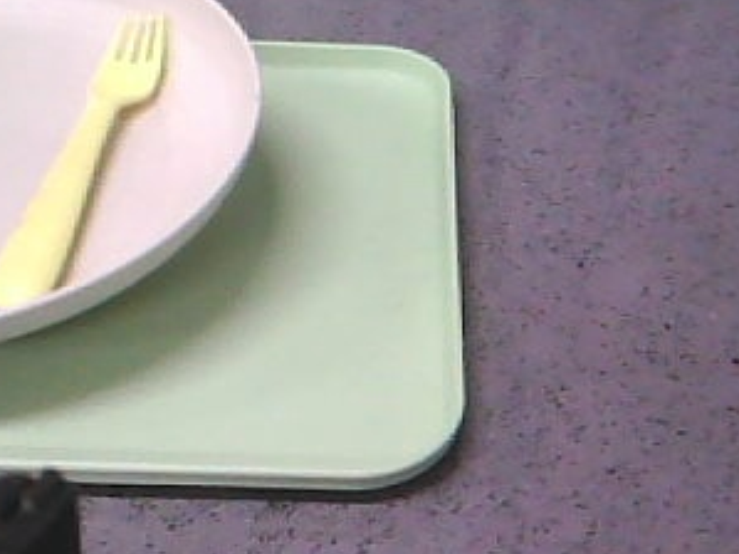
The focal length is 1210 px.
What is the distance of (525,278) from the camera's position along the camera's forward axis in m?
0.451

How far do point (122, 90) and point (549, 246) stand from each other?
7.71 inches

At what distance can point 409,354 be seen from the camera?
16.31 inches

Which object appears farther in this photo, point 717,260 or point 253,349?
point 717,260

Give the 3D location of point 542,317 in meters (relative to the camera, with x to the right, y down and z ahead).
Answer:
(0.062, 0.014, 0.434)

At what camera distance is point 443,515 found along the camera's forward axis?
0.364m

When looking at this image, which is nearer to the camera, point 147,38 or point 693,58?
point 147,38

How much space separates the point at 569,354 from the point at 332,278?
3.56 inches

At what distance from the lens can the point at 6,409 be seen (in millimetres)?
393

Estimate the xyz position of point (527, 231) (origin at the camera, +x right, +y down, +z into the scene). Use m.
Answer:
(0.062, -0.018, 0.474)

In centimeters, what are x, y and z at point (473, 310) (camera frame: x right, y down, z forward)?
(3.7, 1.2, 43.7)

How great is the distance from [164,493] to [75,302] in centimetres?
6.7

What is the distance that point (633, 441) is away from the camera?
0.389 m

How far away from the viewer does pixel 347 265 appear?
0.452 meters

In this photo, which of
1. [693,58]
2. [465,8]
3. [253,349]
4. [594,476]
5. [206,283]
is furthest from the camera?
[465,8]

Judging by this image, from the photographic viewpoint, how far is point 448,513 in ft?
1.198

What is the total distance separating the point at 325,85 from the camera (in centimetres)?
55.4

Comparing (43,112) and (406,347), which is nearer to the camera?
(406,347)

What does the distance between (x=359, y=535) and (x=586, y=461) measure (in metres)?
0.077

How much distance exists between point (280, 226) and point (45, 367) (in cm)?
10.7

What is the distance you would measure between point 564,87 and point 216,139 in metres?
0.170

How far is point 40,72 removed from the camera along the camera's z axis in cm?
54.7

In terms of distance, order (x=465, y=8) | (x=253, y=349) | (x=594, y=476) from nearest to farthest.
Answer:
(x=594, y=476)
(x=253, y=349)
(x=465, y=8)
